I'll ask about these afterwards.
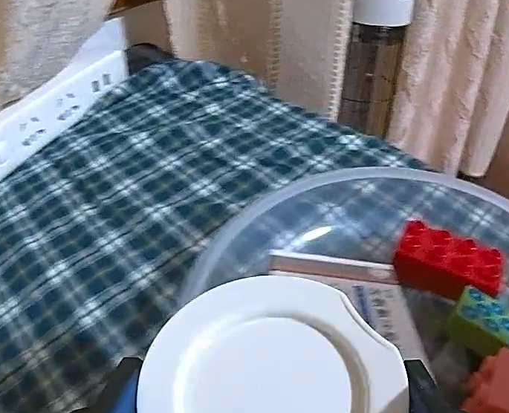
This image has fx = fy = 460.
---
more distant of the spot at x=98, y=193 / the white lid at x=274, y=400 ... The spot at x=98, y=193
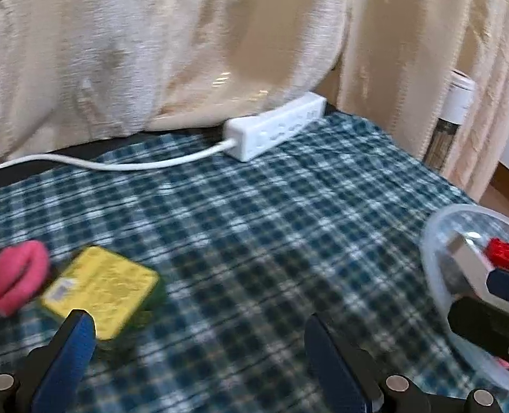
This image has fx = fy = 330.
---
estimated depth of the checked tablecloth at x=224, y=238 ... 0.28 m
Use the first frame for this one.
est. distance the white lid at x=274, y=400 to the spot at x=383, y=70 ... 0.57 m
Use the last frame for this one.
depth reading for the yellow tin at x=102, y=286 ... 0.19 m
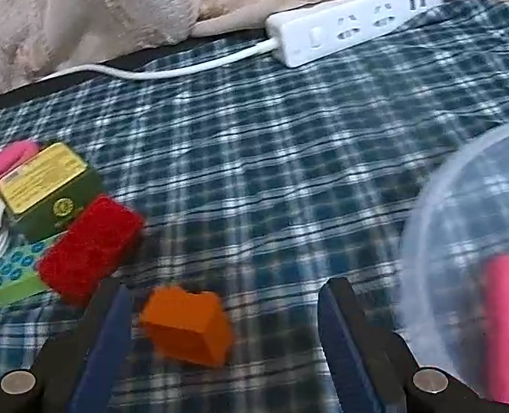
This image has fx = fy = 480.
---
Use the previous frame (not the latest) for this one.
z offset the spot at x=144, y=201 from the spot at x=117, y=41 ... 0.05 m
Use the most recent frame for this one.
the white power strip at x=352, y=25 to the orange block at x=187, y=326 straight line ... 0.32 m
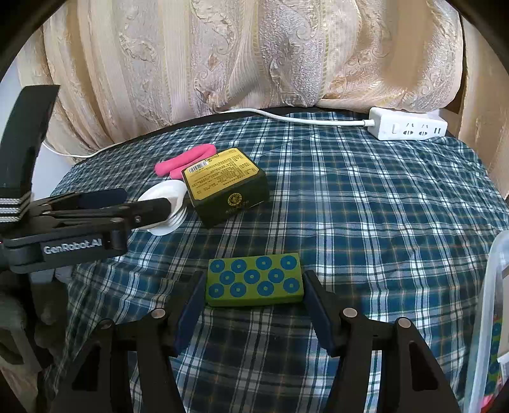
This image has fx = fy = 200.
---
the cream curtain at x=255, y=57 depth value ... 0.22 m
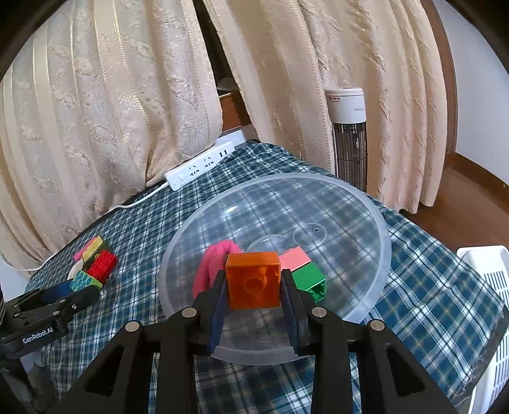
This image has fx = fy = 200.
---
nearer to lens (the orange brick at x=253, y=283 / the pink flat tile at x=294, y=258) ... The orange brick
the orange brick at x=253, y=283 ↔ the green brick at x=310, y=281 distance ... 0.05 m
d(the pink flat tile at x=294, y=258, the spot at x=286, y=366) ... 0.08 m
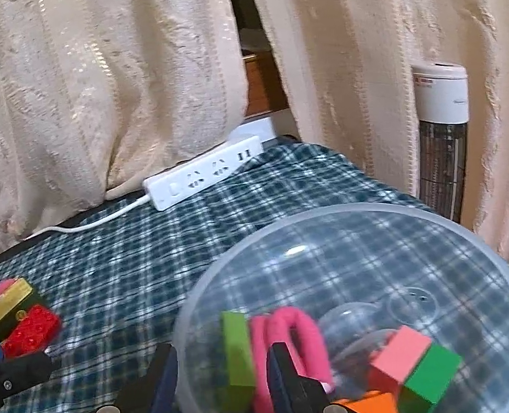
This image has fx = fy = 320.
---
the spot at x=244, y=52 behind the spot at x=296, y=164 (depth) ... 0.07 m
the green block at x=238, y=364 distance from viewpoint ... 0.15 m
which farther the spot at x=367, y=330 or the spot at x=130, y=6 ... The spot at x=130, y=6
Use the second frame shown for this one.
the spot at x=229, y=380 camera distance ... 0.19 m
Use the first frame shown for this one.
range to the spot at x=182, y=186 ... 0.31 m
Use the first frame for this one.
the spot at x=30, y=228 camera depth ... 0.28 m
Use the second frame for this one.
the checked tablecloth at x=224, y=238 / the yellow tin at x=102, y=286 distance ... 0.12 m
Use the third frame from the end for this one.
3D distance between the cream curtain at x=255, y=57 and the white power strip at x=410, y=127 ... 0.26 m
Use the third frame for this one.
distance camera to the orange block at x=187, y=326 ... 0.19 m
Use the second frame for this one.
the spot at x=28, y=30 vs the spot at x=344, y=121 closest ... The spot at x=28, y=30
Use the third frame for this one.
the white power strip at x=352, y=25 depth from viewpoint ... 0.41 m
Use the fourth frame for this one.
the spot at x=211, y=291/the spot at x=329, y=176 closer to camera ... The spot at x=211, y=291
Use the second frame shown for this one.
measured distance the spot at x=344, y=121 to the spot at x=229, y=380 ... 0.41 m
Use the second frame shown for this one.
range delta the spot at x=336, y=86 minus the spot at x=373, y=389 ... 0.47 m
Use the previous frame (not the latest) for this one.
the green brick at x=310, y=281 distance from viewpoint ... 0.13 m
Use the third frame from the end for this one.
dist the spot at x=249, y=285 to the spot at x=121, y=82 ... 0.49 m
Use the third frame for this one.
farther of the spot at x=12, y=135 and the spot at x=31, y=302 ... The spot at x=12, y=135
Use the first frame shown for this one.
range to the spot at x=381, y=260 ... 0.26 m
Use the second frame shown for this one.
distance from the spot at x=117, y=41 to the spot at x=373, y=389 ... 0.31 m
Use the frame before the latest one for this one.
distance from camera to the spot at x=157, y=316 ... 0.17 m
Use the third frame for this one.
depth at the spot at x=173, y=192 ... 0.31 m
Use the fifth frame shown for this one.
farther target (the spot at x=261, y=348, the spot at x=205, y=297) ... The spot at x=261, y=348
